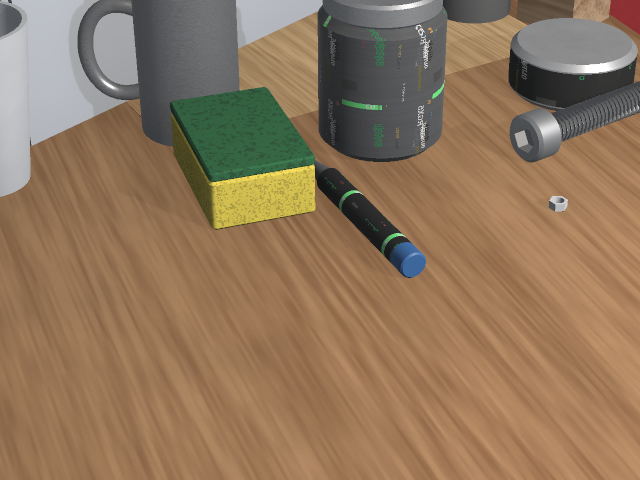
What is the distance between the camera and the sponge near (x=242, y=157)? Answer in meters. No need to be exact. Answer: 0.78 m
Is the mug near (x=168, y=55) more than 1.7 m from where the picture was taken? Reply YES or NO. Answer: NO
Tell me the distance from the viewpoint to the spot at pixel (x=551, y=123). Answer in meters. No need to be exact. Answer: 0.84 m
